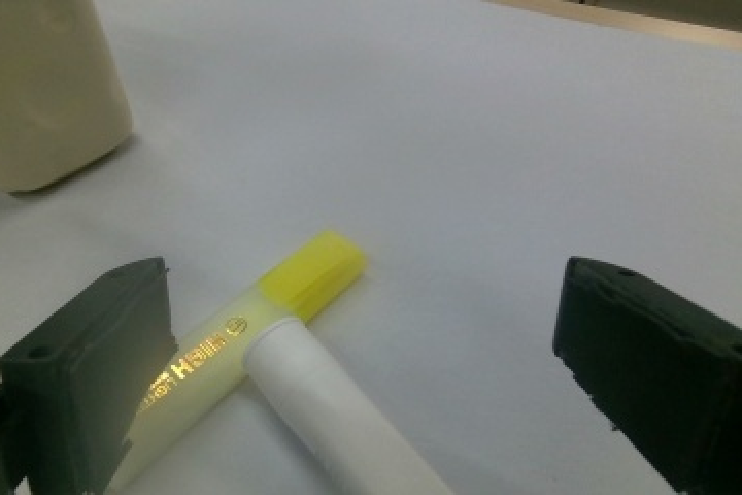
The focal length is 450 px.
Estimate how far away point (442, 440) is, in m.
0.140
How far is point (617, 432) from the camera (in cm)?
14.0
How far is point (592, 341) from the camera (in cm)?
8.1
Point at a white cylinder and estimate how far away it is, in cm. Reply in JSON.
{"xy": [328, 411], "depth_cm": 12.6}
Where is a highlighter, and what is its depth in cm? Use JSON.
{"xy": [295, 291], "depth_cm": 16.3}
